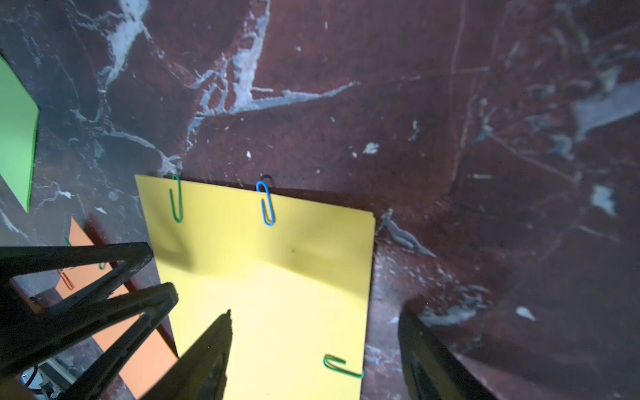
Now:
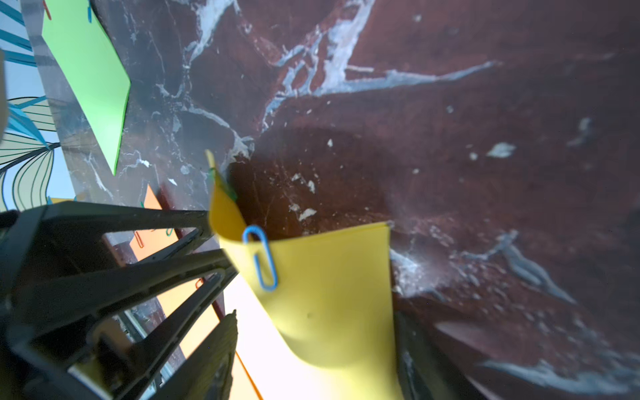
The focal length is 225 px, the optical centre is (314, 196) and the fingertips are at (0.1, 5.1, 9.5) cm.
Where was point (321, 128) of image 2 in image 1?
[239, 142]
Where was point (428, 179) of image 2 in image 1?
[328, 176]
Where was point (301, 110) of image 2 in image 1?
[219, 127]
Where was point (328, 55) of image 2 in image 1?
[235, 78]
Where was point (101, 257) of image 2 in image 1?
[8, 303]
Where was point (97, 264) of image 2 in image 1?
[6, 310]
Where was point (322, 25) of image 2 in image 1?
[227, 52]
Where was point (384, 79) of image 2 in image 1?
[282, 97]
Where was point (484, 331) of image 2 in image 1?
[387, 293]
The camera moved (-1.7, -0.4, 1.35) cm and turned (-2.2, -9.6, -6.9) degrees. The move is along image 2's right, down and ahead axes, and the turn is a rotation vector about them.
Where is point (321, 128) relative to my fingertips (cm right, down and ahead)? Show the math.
Same point in image 1: (239, 142)
Lens distortion: small
Corrected for the turn = (239, 142) rotated by (2.2, 9.6, 6.9) degrees = (286, 129)
Parallax in x = 286 - 321 = -35 px
Pixels from centre = 286 - 314 = -28 px
Depth = (focal length * move right - pixels from centre * move ahead) / parallax = (225 * (-1.7) - (-28) * 1.35) / (-35) = (-382.5 - (-37.8)) / (-35) = -344.7 / (-35) = 9.8 cm
Right of the camera: about 0.3 cm
Down from the camera: about -2.8 cm
From the fingertips = (right, down, depth) - fingertips = (0.3, -2.8, 9.8) - (0.1, 5.1, 9.5) = (0.2, -7.9, 0.3) cm
Between the fingers? no
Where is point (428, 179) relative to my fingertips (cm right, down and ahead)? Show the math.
Same point in image 1: (328, 176)
Lens distortion: small
Corrected for the turn = (328, 176) rotated by (2.2, 9.6, 6.9) degrees = (370, 171)
Parallax in x = 370 - 428 = -58 px
Pixels from centre = 370 - 314 = 56 px
Depth = (focal length * move right - pixels from centre * move ahead) / parallax = (225 * (-1.7) - 56 * 1.35) / (-58) = (-382.5 - 75.6) / (-58) = -458.1 / (-58) = 7.9 cm
Right of the camera = (x - centre x) * depth / focal length = (428 - 314) * 7.9 / 225 = 4.0 cm
Down from the camera = (y - centre y) * depth / focal length = (179 - 196) * 7.9 / 225 = -0.6 cm
From the fingertips = (right, down, depth) - fingertips = (4.0, -0.6, 7.9) - (0.1, 5.1, 9.5) = (3.9, -5.7, -1.6) cm
Between the fingers? no
